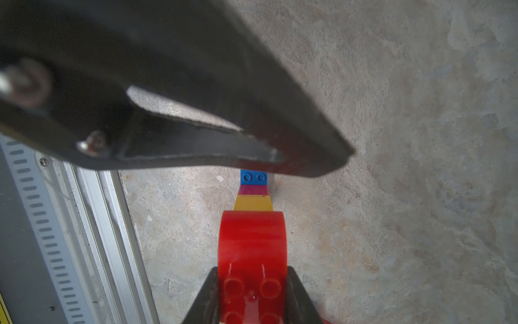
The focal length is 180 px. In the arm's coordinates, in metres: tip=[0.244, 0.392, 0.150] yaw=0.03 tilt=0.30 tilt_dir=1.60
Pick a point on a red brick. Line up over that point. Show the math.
Red brick: pixel (252, 241)
Where the gripper would land: (252, 275)
Gap right in the image ≈ 0.000 m
Gap up in the image ≈ 0.022 m
Image right, in the arm's axes = (cos(yaw), sin(yaw)) = (cos(0.03), sin(0.03)) = (1.000, 0.030)
Image up, in the arm's axes = (-sin(yaw), cos(yaw)) = (-0.030, 1.000)
Move = gap right × image right + gap up × image up = 0.000 × (1.000, 0.030) + 0.022 × (-0.030, 1.000) = (-0.001, 0.022) m
Goal = tip + move = (0.244, 0.392) + (-0.001, 0.022) = (0.243, 0.414) m
Length of the move = √((-0.001)² + 0.022²) = 0.022 m
Lined up before moving (within 0.02 m)? 0.022 ≥ 0.02, so no
